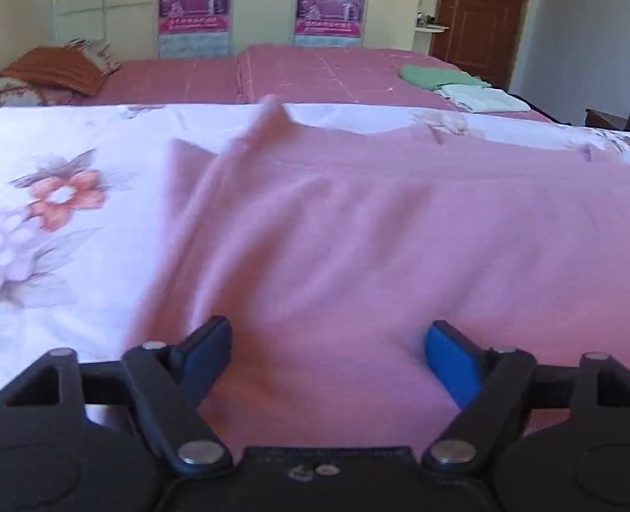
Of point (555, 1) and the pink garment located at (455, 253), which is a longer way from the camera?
point (555, 1)
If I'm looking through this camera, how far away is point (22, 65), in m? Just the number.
1.062
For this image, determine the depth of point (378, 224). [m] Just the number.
0.199
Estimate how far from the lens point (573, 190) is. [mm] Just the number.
239
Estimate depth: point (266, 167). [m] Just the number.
0.225
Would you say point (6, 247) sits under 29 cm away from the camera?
yes
